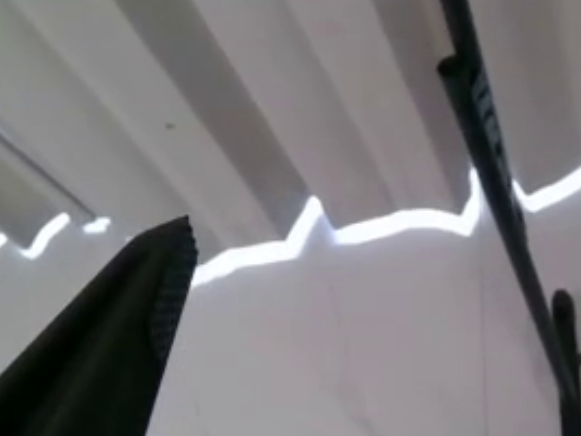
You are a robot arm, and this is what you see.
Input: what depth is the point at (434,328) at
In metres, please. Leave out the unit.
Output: 1.235
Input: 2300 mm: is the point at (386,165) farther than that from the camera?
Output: nope
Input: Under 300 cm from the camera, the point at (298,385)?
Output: yep
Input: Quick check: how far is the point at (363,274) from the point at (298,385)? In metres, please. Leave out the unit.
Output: 0.243
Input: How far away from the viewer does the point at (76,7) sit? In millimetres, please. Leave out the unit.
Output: 1109
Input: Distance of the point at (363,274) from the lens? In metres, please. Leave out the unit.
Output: 1.358
